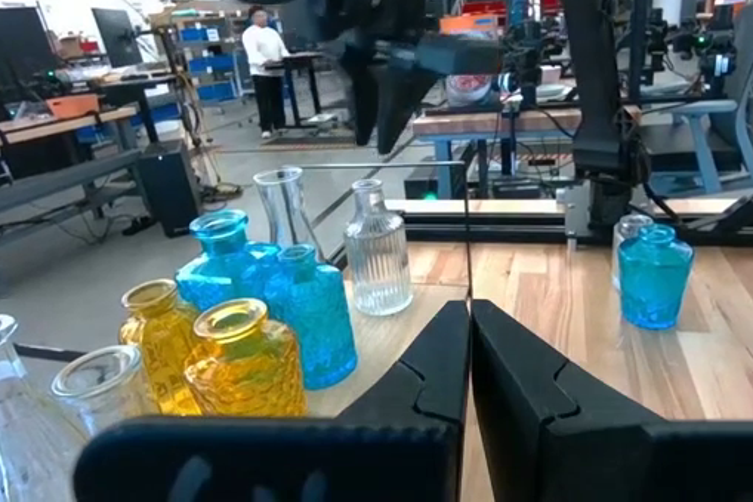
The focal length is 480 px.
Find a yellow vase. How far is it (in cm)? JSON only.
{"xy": [243, 367], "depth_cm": 29.7}
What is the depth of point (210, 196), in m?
3.725
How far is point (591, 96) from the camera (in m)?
0.564
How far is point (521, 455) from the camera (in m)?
0.068
